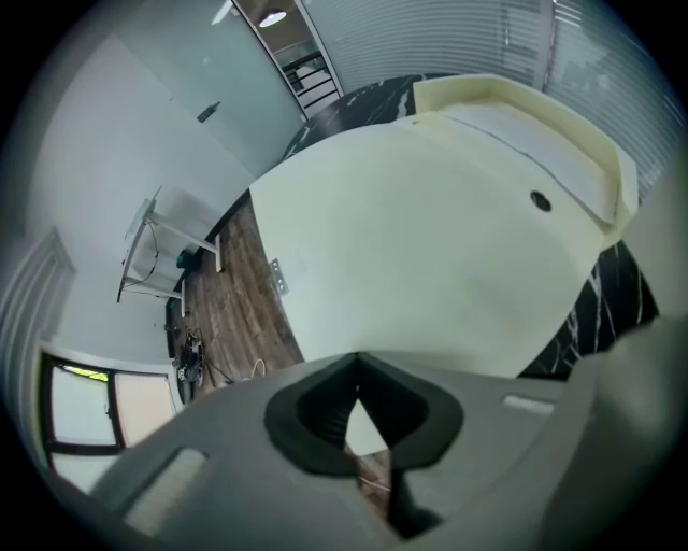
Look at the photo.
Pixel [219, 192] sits 1.42 meters from the camera.
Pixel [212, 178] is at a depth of 1.26 meters.
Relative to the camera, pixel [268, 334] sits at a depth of 1.06 meters.
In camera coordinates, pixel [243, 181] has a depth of 1.52 meters.
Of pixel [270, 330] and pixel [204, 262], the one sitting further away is pixel [204, 262].
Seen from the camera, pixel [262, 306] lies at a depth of 1.15 meters.
